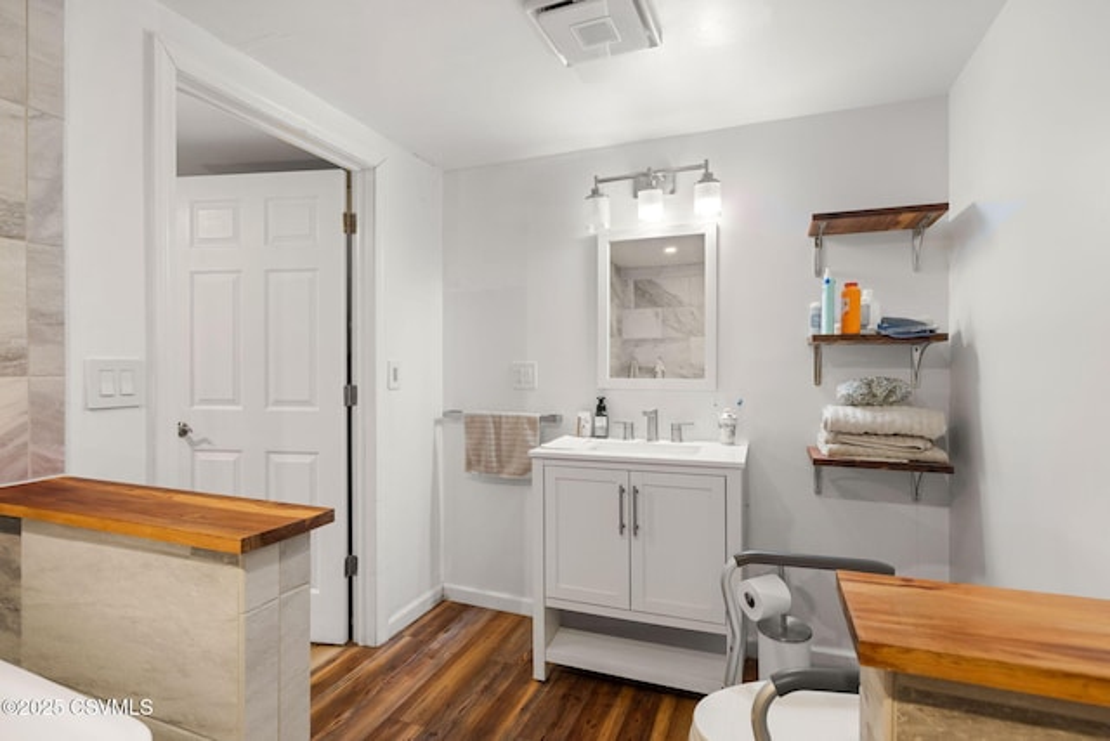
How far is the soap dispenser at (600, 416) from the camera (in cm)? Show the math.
Opposite edges: (601, 395), (599, 438)
True size: about 19.1 cm
Size in the image = sqrt((601 - 599)^2 + (438 - 395)^2) = 43 px
Focal length: about 550 px
Depth = focal length * true size / size in the image = 550 * 19.1 / 43 = 244.3 cm
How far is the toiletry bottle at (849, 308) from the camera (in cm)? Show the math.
Opposite edges: (852, 281), (850, 335)
True size: about 19.0 cm
Size in the image = sqrt((852 - 850)^2 + (335 - 281)^2) = 54 px
Depth = focal length * true size / size in the image = 550 * 19.0 / 54 = 193.5 cm
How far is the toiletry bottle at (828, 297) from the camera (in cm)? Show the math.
Opposite edges: (829, 270), (828, 334)
True size: about 23.2 cm
Size in the image = sqrt((829 - 828)^2 + (334 - 270)^2) = 64 px
Depth = focal length * true size / size in the image = 550 * 23.2 / 64 = 199.4 cm
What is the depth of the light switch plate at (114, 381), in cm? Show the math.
Opposite edges: (84, 384), (145, 384)
True size: about 15.5 cm
Size in the image = 145 - 84 = 61 px
Depth = focal length * true size / size in the image = 550 * 15.5 / 61 = 139.8 cm
